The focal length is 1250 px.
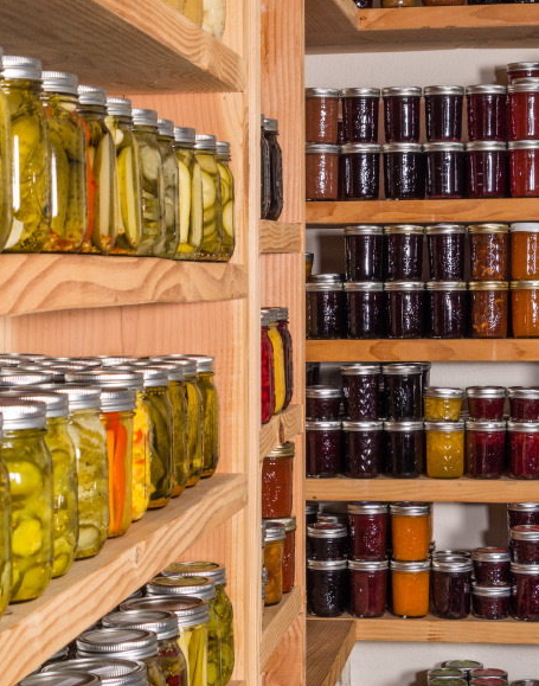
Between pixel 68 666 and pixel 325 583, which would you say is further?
pixel 325 583

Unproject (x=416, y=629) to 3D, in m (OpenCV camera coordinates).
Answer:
(0.30, 0.59, 2.59)

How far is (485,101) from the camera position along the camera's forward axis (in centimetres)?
258

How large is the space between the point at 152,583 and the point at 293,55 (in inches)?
39.3

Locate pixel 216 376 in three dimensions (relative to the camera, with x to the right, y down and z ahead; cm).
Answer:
(-7, 4, 153)

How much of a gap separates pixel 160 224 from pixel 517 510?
1.61 metres

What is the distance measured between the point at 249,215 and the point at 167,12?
1.33ft

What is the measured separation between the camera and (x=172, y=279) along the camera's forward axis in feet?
3.93

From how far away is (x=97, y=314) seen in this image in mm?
1624

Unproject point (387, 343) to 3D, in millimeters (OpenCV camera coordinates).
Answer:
(246, 0, 2590)

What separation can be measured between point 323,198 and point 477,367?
58 centimetres

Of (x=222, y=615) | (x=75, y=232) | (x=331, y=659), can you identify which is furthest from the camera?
(x=331, y=659)

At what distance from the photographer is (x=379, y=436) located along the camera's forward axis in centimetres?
263

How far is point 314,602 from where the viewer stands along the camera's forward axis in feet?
8.57

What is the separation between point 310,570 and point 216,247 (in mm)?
1357

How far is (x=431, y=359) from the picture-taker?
2.58 m

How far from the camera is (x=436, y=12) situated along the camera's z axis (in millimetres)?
2603

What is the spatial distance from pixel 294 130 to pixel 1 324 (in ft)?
2.13

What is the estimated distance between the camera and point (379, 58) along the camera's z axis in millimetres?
2915

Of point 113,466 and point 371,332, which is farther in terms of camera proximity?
point 371,332

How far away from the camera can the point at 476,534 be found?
2.90 m

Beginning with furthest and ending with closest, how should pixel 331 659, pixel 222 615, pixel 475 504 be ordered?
pixel 475 504
pixel 331 659
pixel 222 615
